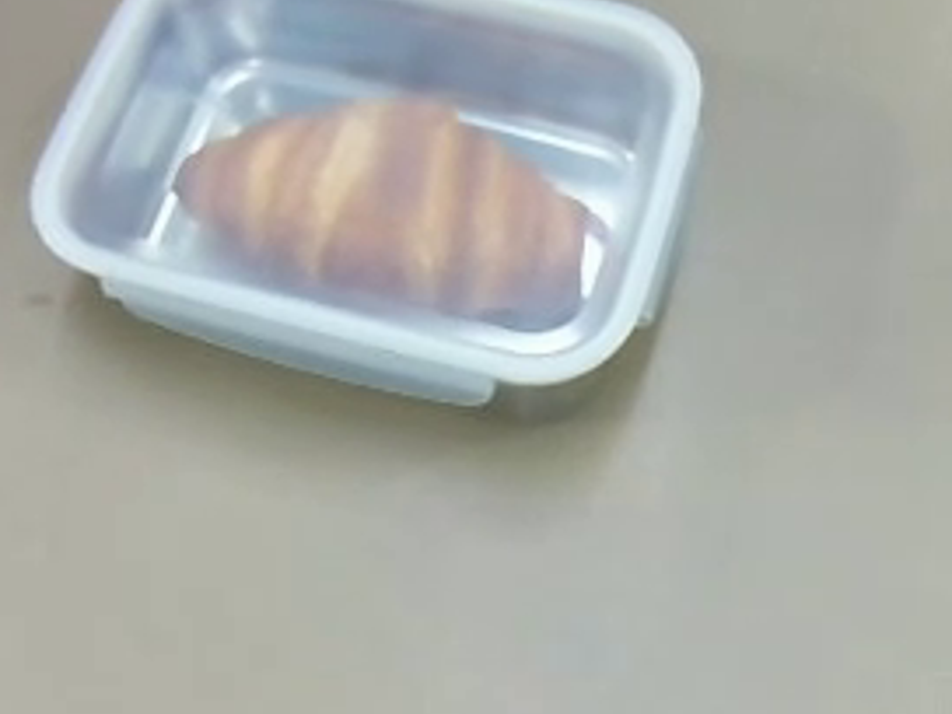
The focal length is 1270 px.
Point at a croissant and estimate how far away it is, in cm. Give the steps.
Position in the image: (369, 197)
Opposite edges: (191, 158), (586, 237)
Span in the image = sqrt((586 - 191)^2 + (237 - 158)^2) = 403 px
True span ≈ 13.5 cm
Distance from the camera = focal length * true span / span in the image = 1270 * 13.5 / 403 = 42.5 cm
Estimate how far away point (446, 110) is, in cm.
40.6
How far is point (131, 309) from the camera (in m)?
0.423
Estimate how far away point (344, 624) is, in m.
0.393
